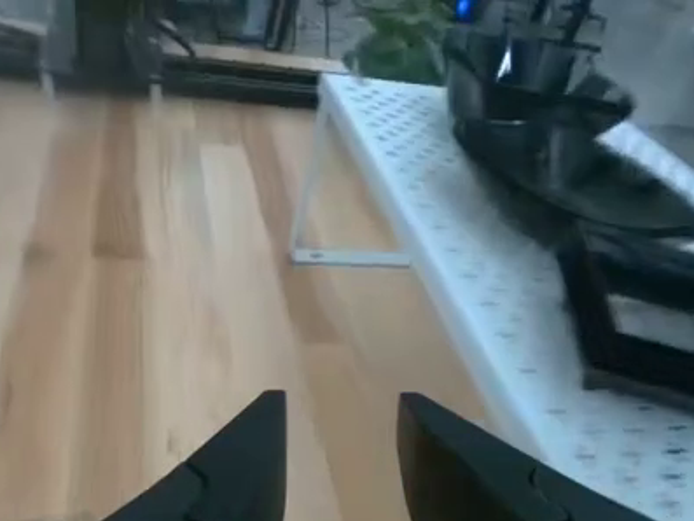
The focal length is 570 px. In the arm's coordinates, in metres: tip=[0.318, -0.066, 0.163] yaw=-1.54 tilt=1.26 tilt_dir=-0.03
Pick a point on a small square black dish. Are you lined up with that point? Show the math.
Small square black dish: pixel (631, 287)
Going straight down, the gripper lands: below the image
Gap right in the image ~ 0.111 m
Gap up in the image ~ 0.084 m
Image right, in the arm's axes = (cos(yaw), sin(yaw)) = (cos(-1.54), sin(-1.54)) = (0.031, -1.000)
Image up, in the arm's axes = (-sin(yaw), cos(yaw)) = (1.000, 0.031)
Move = gap right * image right + gap up * image up = 0.111 * (0.031, -1.000) + 0.084 * (1.000, 0.031) = (0.087, -0.108) m
Goal = tip + move = (0.318, -0.066) + (0.087, -0.108) = (0.405, -0.174) m
Distance to move = sqrt(0.087**2 + (-0.108)**2) = 0.139 m
Lined up (within 0.02 m)? 0.139 >= 0.02, so no
